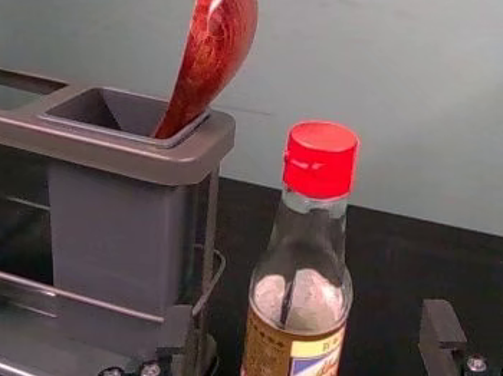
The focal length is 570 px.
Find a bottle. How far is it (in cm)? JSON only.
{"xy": [301, 299], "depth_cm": 24.2}
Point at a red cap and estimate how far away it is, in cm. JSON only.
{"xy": [319, 158], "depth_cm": 22.0}
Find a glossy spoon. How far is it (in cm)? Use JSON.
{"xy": [223, 22], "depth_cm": 21.6}
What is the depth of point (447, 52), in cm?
75.5
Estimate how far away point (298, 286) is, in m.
0.241
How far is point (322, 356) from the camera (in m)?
0.251
